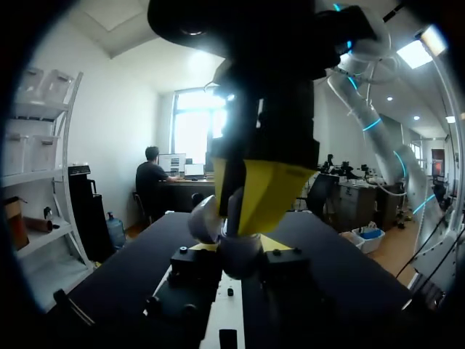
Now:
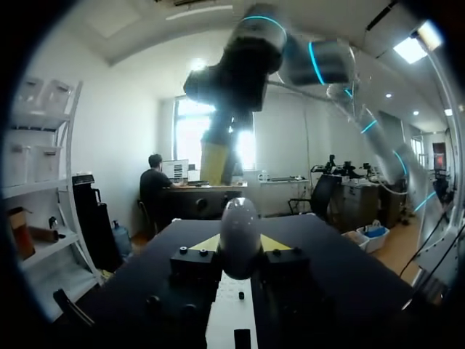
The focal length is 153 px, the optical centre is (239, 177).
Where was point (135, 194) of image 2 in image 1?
[131, 186]
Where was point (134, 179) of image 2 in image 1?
[130, 171]
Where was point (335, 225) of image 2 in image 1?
[331, 225]
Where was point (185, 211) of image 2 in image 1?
[180, 205]
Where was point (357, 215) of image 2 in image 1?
[353, 216]
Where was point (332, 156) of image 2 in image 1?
[330, 156]
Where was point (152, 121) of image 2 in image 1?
[151, 114]
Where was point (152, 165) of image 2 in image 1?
[148, 158]
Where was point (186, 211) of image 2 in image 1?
[181, 205]
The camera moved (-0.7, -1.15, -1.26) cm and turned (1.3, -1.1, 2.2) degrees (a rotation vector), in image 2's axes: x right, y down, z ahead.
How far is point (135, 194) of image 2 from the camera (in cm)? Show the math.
In image 1: (131, 186)
Lens distortion: too large to triangulate
Depth by eye ≈ 207.3 cm
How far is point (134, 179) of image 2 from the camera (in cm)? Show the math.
In image 1: (130, 171)
Lens distortion: too large to triangulate
Depth by eye ≈ 206.9 cm
